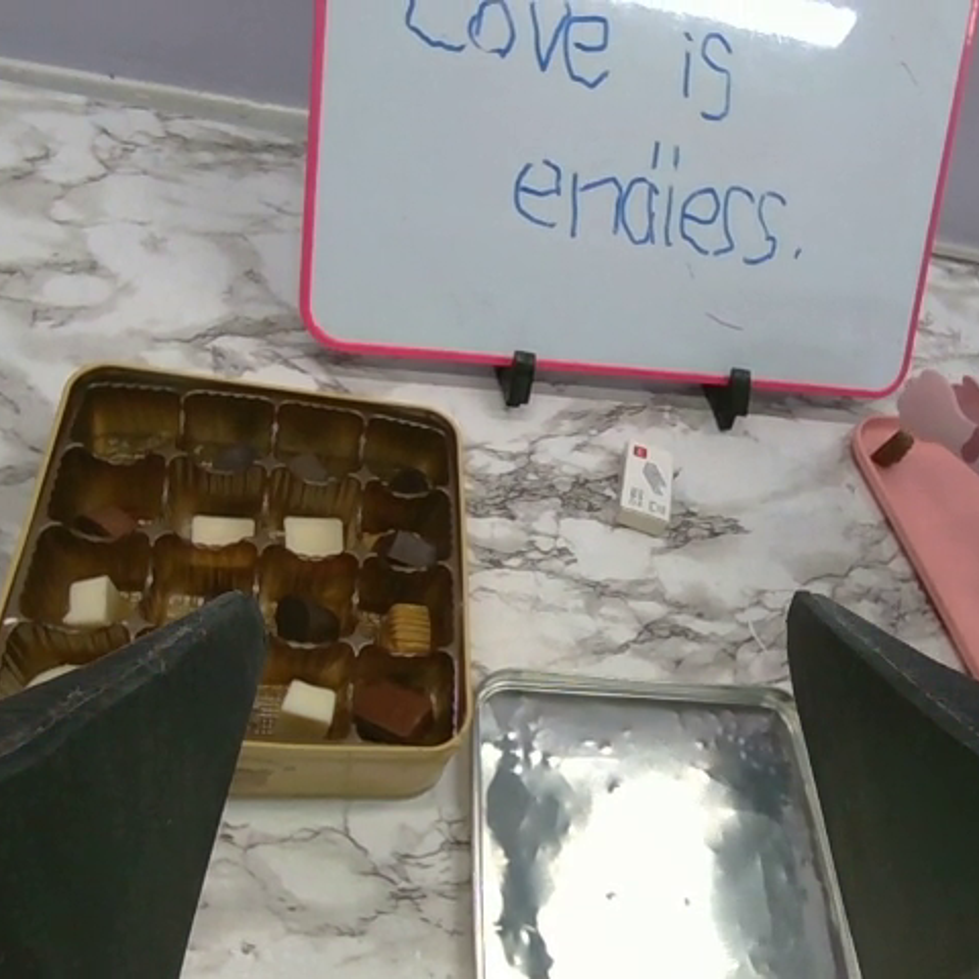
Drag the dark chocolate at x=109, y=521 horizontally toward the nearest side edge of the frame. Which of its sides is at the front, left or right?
left
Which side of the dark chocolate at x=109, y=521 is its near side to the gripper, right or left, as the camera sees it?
right
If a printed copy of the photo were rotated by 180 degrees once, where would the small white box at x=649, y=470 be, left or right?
left
